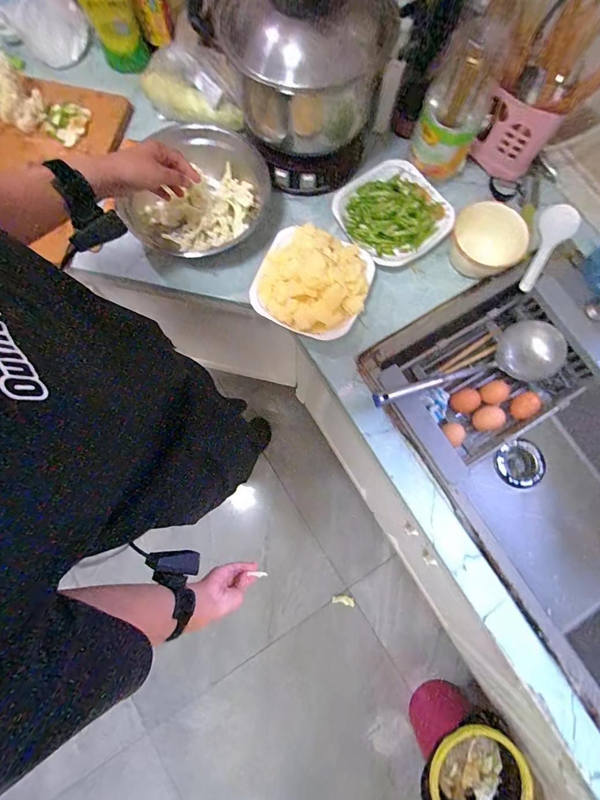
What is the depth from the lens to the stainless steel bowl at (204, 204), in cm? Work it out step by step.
Opposite edges: (115, 199), (269, 198)
Physical span across the view ≈ 26.5 cm
Span in the image = √((269 - 115)² + (199 - 198)²) = 154 px
Focal length ≈ 350 px
Distance = focal length · physical span / span in the image = 350 · 26.5 / 154 = 60.2 cm
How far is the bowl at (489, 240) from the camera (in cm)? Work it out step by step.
Opposite edges: (450, 240), (529, 240)
Physical span across the view ≈ 13.4 cm
Span in the image = 529 - 450 = 79 px
Distance = focal length · physical span / span in the image = 350 · 13.4 / 79 = 59.4 cm
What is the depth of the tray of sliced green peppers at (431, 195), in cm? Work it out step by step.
Opposite edges: (354, 178), (426, 254)
Physical span across the view ≈ 18.9 cm
Span in the image = √((426 - 354)² + (254 - 178)²) = 105 px
Distance = focal length · physical span / span in the image = 350 · 18.9 / 105 = 63.0 cm
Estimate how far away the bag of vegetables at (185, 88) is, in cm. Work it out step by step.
Opposite edges: (170, 45), (238, 131)
Physical span across the view ≈ 19.8 cm
Span in the image = √((238 - 170)² + (131 - 45)²) = 110 px
Distance = focal length · physical span / span in the image = 350 · 19.8 / 110 = 63.0 cm
